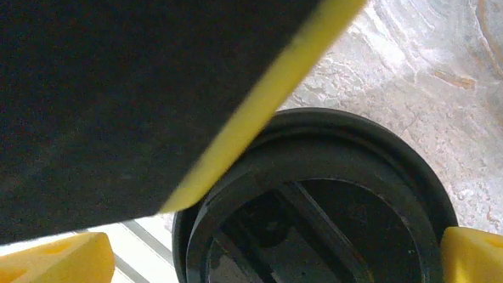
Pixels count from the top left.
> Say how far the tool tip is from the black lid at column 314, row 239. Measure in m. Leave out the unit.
0.014
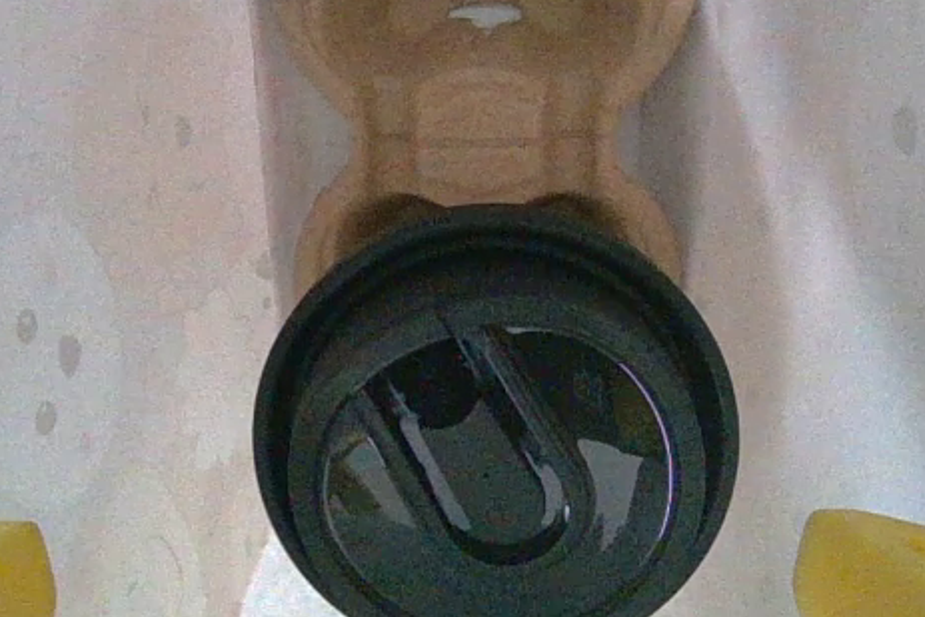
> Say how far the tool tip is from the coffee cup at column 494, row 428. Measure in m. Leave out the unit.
0.039
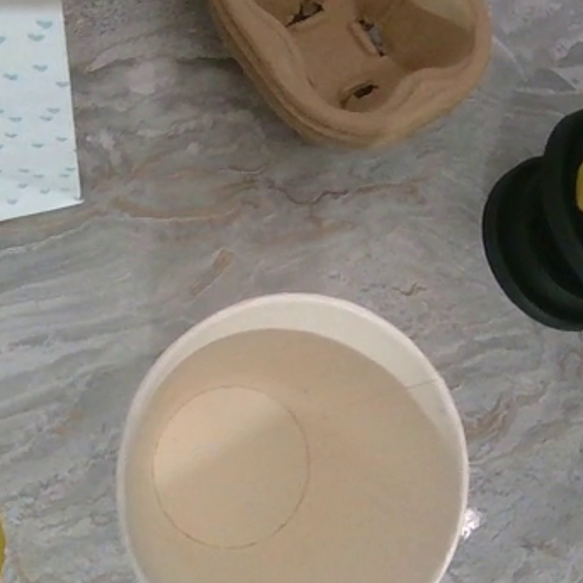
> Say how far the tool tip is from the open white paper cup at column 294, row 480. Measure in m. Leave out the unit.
0.176
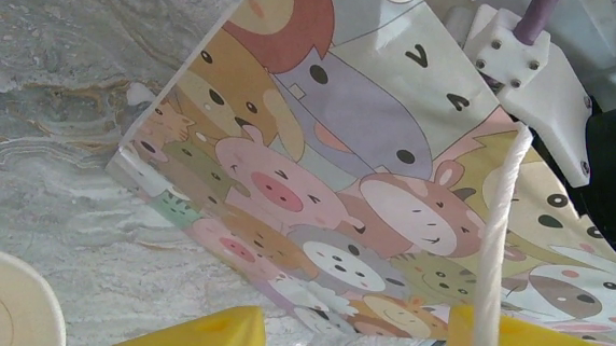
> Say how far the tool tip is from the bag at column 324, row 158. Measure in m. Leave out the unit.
0.078
